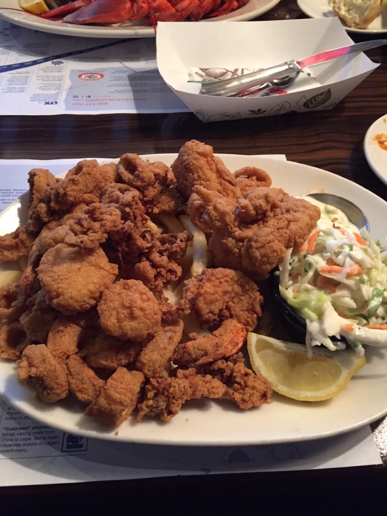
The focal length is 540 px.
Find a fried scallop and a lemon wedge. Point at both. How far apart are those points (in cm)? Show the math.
Fried scallop: at (129, 311), depth ≈ 32.1 cm
Lemon wedge: at (302, 368), depth ≈ 33.8 cm
Difference across the image ≈ 11.2 cm
Depth difference = 33.8 − 32.1 = 1.7 cm
Straight-line distance = √(difference across the image² + depth difference²) = √(11.2² + 1.7²) = 11.3 cm
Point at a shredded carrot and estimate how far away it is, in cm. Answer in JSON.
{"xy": [340, 270], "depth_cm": 34.5}
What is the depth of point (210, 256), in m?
0.38
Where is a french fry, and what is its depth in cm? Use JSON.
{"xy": [197, 247], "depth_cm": 37.8}
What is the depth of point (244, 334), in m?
0.35
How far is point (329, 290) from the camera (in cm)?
34.5
